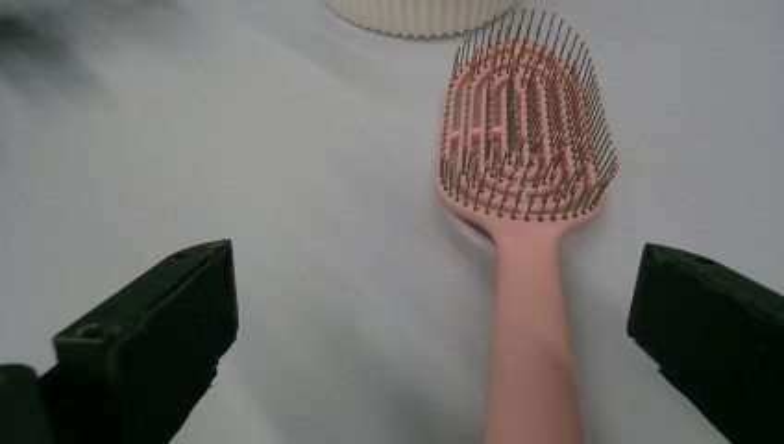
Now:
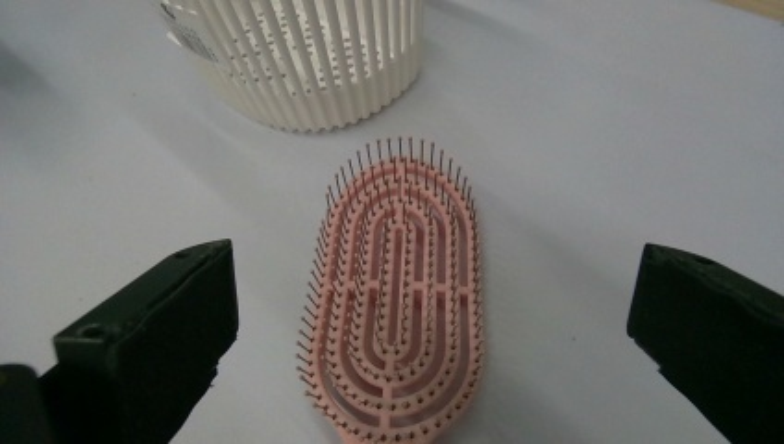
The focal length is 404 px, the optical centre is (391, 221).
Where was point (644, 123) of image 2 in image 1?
[735, 36]
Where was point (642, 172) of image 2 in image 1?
[738, 70]
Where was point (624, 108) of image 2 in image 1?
[713, 27]
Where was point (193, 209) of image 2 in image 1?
[318, 88]
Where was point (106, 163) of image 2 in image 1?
[237, 57]
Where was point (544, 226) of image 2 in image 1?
[647, 105]
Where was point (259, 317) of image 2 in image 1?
[385, 160]
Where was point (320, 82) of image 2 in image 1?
out of view
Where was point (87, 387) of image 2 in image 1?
on the gripper
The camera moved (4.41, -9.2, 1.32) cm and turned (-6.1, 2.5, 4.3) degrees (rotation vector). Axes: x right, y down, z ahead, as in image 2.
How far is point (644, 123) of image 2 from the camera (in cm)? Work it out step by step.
Match in image 1: (735, 36)
Lens distortion: small
Without the rotation = (735, 36) rotated by (6.1, -2.5, -4.3) degrees = (708, -37)
Shift in y = -37 − 123 = -160 px
Pixels from centre = -37 − 221 = -258 px
Depth = (focal length × move down − pixels from centre × move ahead) / shift = (404 × (-9.2) − (-258) × 1.32) / (-160) = (-3716.8 − (-340.56)) / (-160) = -3376.24 / (-160) = 21.1 cm
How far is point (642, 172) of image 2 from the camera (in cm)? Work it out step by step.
Match in image 1: (738, 70)
Lens distortion: small
Without the rotation = (738, 70) rotated by (6.1, -2.5, -4.3) degrees = (711, -1)
Shift in y = -1 − 172 = -173 px
Pixels from centre = -1 − 221 = -222 px
Depth = (focal length × move down − pixels from centre × move ahead) / shift = (404 × (-9.2) − (-222) × 1.32) / (-173) = (-3716.8 − (-293.04)) / (-173) = -3423.76 / (-173) = 19.8 cm
